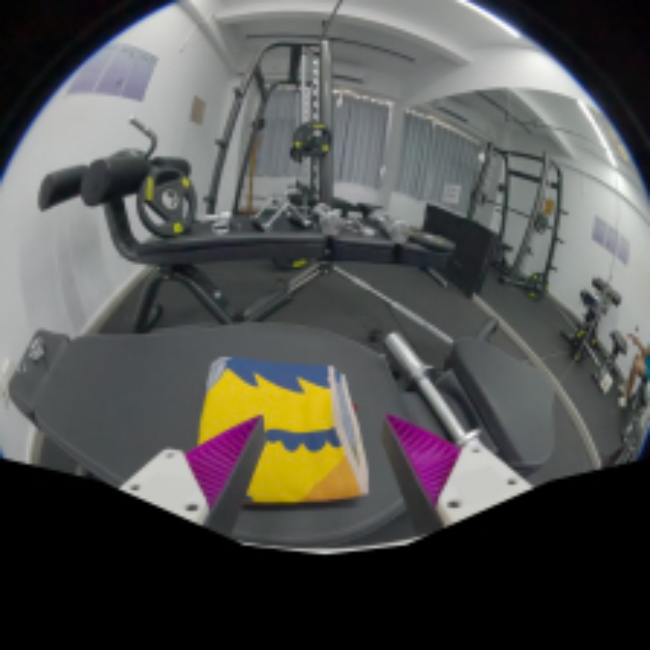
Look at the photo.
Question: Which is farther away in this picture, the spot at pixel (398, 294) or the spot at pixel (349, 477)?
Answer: spot at pixel (398, 294)

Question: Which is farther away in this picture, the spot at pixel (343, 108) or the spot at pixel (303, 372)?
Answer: spot at pixel (343, 108)

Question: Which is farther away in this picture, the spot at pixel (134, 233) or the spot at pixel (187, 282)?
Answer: spot at pixel (134, 233)

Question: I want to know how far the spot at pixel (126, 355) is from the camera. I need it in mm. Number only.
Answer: 326

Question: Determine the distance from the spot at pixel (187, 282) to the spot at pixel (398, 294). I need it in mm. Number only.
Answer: 1578

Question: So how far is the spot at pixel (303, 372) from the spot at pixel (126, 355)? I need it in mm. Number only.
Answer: 306

